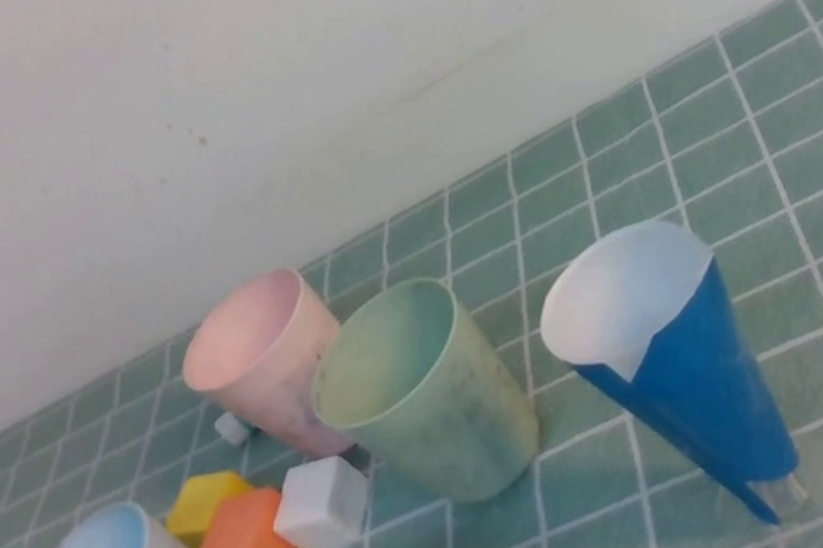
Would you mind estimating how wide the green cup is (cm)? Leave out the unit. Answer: 7.1
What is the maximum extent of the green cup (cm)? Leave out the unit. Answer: 10.7
